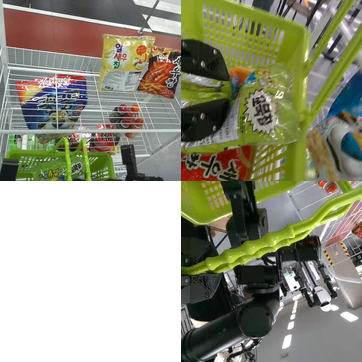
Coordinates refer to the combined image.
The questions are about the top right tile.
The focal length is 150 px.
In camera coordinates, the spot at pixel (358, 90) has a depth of 307 millimetres.
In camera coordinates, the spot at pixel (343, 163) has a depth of 279 millimetres.
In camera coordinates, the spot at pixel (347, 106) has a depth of 323 millimetres.
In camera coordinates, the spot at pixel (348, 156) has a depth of 276 millimetres.
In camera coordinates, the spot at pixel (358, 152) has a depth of 265 millimetres.
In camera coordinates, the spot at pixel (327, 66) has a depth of 2201 millimetres.
